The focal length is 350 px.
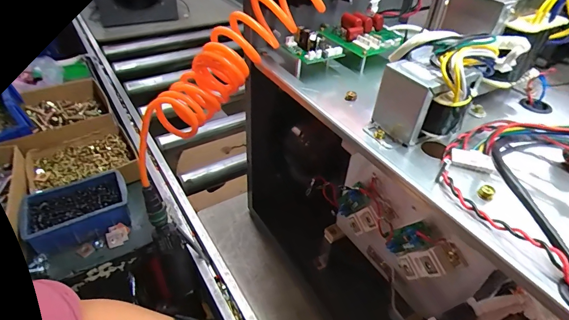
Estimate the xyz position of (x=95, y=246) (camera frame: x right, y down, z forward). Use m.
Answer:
(-0.279, 0.128, 0.512)

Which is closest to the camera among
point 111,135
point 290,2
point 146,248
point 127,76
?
point 290,2

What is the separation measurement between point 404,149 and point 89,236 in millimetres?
463

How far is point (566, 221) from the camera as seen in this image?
0.903ft

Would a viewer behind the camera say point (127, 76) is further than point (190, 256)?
Yes

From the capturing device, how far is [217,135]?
33.53 inches

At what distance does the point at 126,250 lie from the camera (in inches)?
20.22

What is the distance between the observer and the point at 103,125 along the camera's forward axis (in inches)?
25.89

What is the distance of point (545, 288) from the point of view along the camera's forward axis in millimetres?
204

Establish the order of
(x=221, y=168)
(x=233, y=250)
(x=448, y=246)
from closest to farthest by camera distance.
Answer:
(x=448, y=246)
(x=233, y=250)
(x=221, y=168)

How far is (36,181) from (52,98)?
0.757 ft

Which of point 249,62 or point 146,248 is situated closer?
point 249,62

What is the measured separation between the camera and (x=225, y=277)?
0.515m

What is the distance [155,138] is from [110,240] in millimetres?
306

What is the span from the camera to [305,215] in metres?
0.575

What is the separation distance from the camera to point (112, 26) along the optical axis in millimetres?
1086

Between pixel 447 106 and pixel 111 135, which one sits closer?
pixel 447 106

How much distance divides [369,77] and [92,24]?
3.621 ft

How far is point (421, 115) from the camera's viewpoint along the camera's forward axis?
0.281 m

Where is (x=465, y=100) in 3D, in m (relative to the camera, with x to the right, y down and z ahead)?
(0.143, -0.047, 0.275)

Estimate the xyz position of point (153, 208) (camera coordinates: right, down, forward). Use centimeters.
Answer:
(-17.8, 6.6, 47.2)

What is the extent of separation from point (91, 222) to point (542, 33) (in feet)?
1.918

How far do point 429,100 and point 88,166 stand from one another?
562mm
